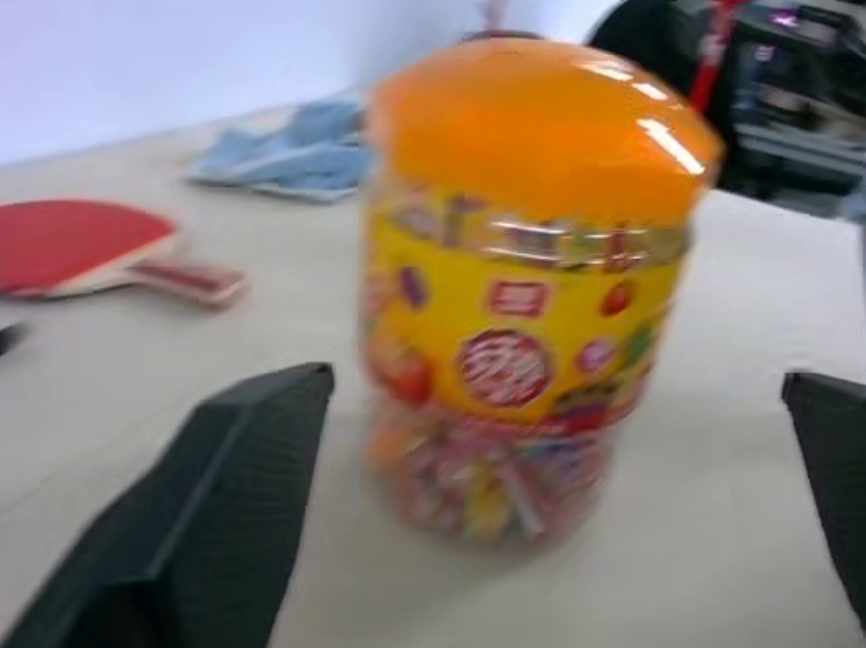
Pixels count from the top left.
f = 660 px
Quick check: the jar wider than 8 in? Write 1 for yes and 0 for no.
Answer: 0
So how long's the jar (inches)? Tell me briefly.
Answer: It measures roughly 8.0 in.
